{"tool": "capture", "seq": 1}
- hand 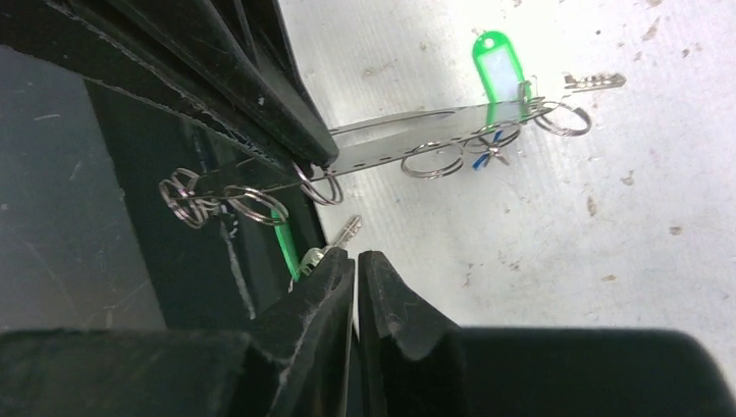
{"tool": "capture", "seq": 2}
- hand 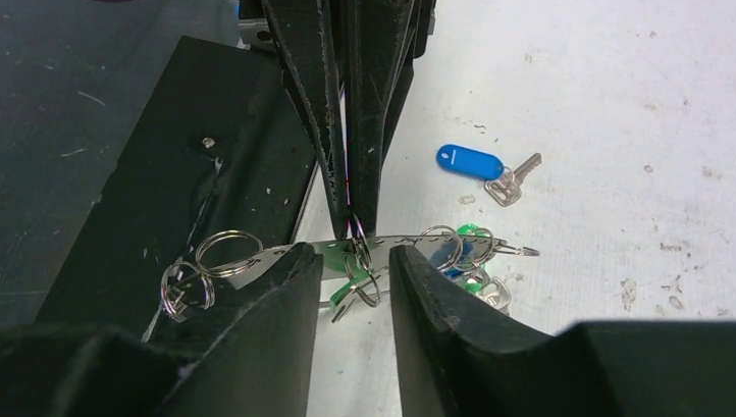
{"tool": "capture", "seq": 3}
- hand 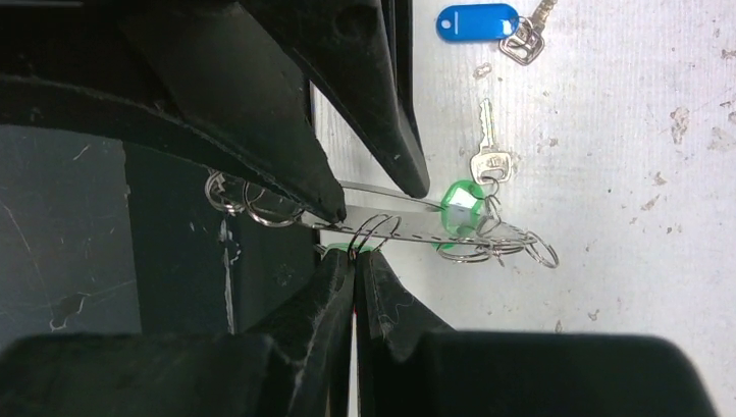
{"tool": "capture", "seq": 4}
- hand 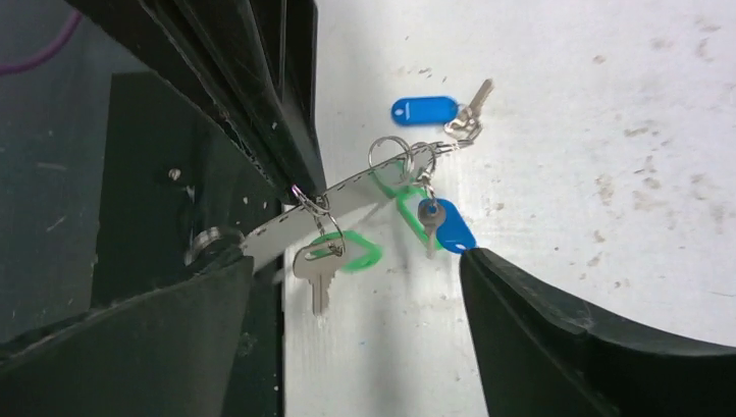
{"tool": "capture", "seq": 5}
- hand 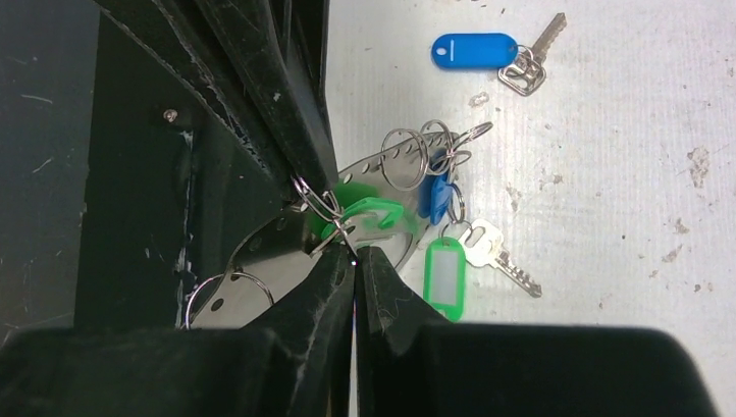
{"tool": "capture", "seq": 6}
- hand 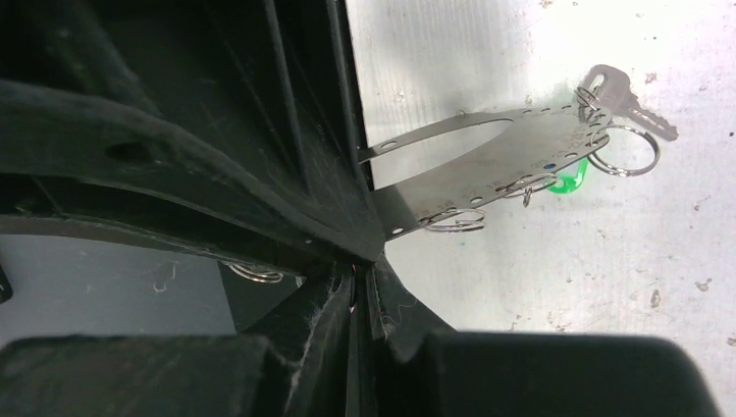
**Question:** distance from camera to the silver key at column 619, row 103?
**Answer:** About 224 millimeters.

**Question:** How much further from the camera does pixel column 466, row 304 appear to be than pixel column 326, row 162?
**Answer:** About 177 millimeters.

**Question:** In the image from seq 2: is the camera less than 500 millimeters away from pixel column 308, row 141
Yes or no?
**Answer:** Yes.

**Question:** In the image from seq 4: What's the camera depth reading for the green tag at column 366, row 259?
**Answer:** About 303 millimeters.

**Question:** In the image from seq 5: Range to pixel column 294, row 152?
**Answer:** About 110 millimeters.

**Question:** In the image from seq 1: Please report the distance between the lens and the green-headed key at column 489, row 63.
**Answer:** About 253 millimeters.

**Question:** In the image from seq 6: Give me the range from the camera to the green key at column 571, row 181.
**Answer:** About 244 millimeters.

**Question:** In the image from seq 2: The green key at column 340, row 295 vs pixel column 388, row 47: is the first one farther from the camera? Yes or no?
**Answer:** Yes.

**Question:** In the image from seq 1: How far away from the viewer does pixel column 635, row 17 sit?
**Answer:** About 234 millimeters.

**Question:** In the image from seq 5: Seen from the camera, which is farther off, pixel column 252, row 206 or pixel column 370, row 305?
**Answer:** Pixel column 252, row 206.

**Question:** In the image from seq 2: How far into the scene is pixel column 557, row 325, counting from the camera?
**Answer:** About 288 millimeters.

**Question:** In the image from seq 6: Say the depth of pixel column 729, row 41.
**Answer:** About 202 millimeters.

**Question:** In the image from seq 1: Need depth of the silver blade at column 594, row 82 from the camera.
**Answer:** About 242 millimeters.

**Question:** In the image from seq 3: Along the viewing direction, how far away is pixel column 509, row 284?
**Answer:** About 293 millimeters.

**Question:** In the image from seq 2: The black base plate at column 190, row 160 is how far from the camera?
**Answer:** About 311 millimeters.

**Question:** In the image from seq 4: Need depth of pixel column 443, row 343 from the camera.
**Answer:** About 290 millimeters.

